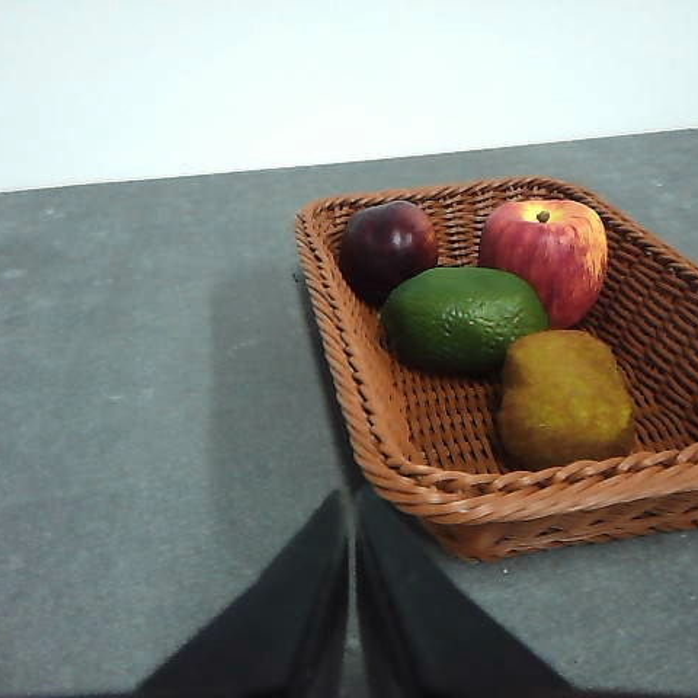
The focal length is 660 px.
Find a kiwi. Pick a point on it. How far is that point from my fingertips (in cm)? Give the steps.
Where the fingertips would meet: pixel (358, 508), depth ≈ 12.3 cm
Kiwi: pixel (566, 397), depth ≈ 26.0 cm
Forward = object depth − fingertip depth = 26.0 − 12.3 = 13.7 cm
Right of the fingertips ≈ 8.3 cm
Down from the fingertips ≈ -1.1 cm
Total distance = √(forward² + right² + down²) = √(13.7² + 8.3² + (-1.1)²) = 16.1 cm
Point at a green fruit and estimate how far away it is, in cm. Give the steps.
Location: (464, 317)
Opposite edges: (380, 321), (548, 321)
Size in the image = 548 − 380 = 168 px
Physical size ≈ 8.5 cm
Depth = focal length × physical size / size in the image = 660 × 8.5 / 168 = 33.4 cm
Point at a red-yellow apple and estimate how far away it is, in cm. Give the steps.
Location: (547, 256)
Opposite edges: (500, 205), (600, 292)
Size in the image = √((600 − 500)² + (292 − 205)²) = 133 px
Physical size ≈ 7.2 cm
Depth = focal length × physical size / size in the image = 660 × 7.2 / 133 = 35.7 cm
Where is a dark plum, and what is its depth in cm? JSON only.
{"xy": [387, 247], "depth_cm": 38.3}
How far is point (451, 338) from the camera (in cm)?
32.0
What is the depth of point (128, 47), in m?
0.615
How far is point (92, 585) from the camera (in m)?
0.257
